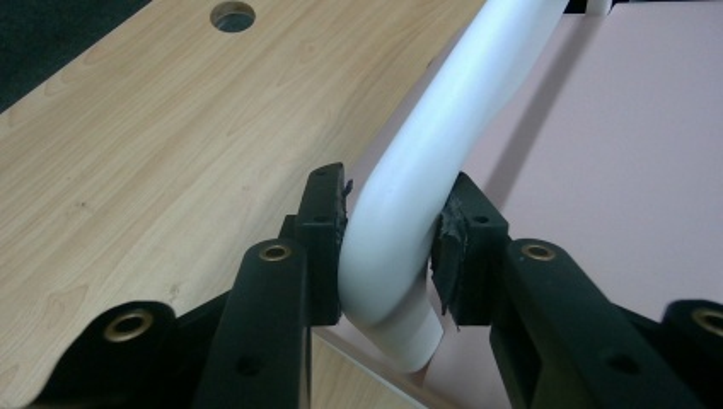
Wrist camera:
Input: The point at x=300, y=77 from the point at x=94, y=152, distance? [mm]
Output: 209mm
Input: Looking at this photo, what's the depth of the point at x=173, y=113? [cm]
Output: 36.2cm
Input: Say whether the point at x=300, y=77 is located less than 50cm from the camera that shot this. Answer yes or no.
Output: yes
